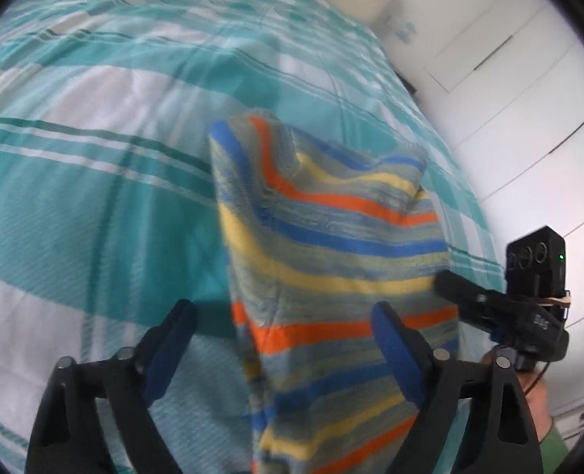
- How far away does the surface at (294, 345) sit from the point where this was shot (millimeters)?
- 92 mm.
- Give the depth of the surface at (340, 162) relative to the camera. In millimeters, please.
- 179 mm.
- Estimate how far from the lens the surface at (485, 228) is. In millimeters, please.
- 383 mm.
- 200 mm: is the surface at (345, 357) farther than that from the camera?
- Nope.
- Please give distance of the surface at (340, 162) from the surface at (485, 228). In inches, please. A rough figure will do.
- 16 in.
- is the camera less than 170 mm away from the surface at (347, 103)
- Nope.
